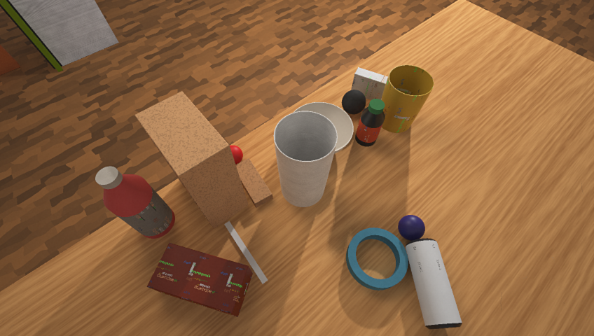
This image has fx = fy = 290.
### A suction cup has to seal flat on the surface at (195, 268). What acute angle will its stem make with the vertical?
0 degrees

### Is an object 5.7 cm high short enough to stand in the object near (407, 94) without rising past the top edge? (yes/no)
yes

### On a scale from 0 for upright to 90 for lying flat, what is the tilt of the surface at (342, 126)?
38 degrees

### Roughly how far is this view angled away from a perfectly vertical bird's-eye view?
31 degrees

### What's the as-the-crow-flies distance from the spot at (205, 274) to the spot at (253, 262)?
9.1 cm

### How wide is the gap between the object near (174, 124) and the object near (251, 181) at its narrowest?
0.9 cm

